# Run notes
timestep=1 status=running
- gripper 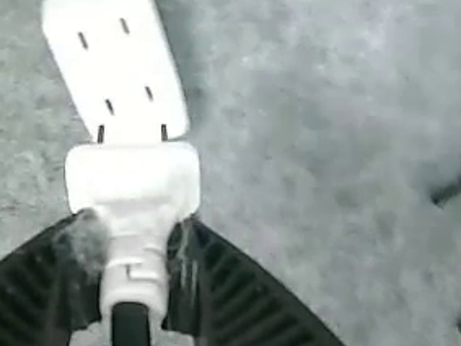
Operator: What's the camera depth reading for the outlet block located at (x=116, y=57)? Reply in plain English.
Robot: Depth: 20.1 cm.
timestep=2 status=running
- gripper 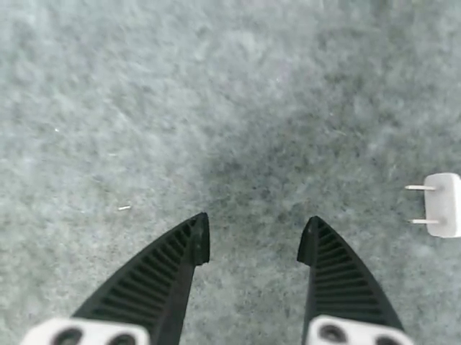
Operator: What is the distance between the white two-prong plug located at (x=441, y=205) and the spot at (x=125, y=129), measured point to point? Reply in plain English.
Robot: Approximately 13.0 cm.
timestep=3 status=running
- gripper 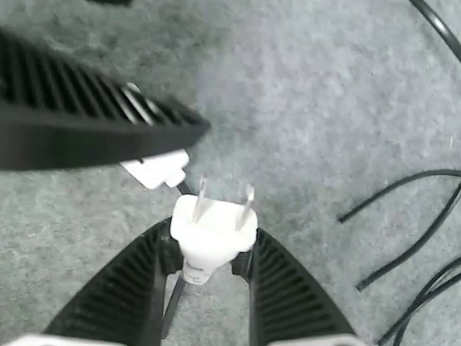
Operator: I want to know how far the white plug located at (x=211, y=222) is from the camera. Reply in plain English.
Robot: It's 11.2 cm away.
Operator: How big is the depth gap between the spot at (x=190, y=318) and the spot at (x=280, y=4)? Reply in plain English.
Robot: About 3.8 cm further away.
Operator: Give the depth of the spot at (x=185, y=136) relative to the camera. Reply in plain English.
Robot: About 8.8 cm.
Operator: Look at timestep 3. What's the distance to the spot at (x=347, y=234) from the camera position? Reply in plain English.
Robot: I'd say 24.4 cm.
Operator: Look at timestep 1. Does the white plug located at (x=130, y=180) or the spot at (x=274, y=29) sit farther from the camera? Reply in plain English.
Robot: The spot at (x=274, y=29), by depth.
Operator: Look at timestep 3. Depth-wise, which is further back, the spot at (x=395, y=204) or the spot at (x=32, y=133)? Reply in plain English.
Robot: The spot at (x=395, y=204) is more distant.
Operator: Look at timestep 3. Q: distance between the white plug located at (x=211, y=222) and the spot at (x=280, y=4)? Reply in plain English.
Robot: Just about 14.0 cm.
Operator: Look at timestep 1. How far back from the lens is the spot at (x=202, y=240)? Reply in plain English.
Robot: Maybe 12.5 cm.
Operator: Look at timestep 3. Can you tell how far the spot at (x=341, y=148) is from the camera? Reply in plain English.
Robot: The spot at (x=341, y=148) sits about 22.7 cm away.
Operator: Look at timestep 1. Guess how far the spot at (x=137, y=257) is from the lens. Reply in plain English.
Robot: I'd estimate 12.0 cm.
